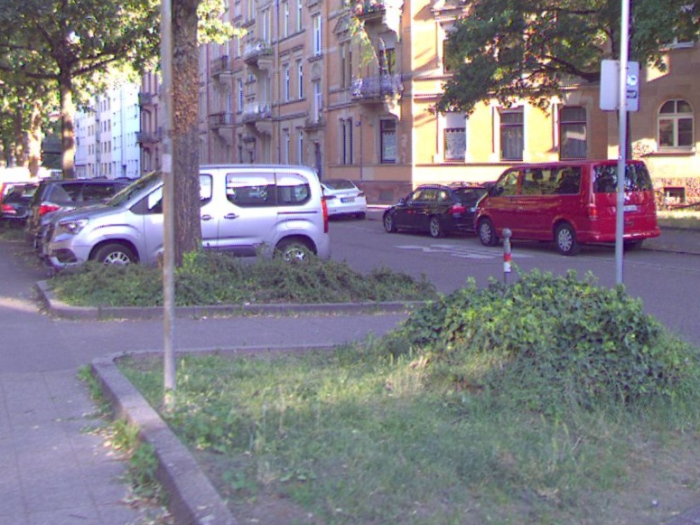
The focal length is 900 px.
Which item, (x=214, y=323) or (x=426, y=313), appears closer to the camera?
(x=426, y=313)

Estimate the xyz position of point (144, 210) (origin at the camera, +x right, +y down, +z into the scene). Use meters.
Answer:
(-2.99, -0.73, 12.84)

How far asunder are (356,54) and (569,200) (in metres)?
24.5

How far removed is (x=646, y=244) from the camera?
783 inches

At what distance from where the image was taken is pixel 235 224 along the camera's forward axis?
43.8 feet

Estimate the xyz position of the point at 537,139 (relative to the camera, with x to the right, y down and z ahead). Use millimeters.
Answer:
(7454, -4717, 36031)

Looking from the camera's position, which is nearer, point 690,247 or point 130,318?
point 130,318

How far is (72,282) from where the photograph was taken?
1043cm

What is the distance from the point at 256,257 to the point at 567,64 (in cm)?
1626

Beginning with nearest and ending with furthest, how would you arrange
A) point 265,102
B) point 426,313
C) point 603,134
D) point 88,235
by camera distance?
point 426,313 → point 88,235 → point 603,134 → point 265,102

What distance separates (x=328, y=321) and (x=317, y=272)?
1642mm

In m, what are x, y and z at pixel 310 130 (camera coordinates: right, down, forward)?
(-2.11, -6.73, 47.31)

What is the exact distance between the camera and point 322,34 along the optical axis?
45.3m

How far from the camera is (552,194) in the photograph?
19.6 m

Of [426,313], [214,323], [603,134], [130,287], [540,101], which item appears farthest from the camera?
[603,134]

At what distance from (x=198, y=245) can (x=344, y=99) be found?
1298 inches

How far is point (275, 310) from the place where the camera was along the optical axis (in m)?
10.0

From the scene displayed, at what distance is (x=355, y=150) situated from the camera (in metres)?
42.6

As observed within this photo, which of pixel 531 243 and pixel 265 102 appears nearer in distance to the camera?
pixel 531 243

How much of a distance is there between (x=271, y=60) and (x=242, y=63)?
6.39m

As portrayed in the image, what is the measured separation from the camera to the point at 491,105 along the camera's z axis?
121 feet

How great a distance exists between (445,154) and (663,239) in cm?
1883

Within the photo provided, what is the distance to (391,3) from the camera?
38.2 metres
